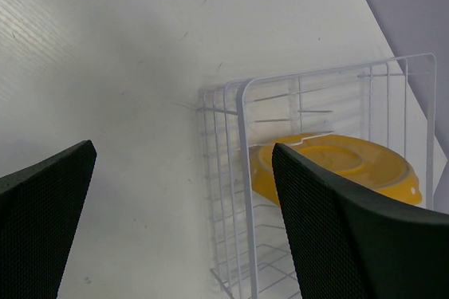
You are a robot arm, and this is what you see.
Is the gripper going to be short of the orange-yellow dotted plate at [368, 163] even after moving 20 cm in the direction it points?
Nope
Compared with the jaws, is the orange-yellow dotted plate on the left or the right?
right
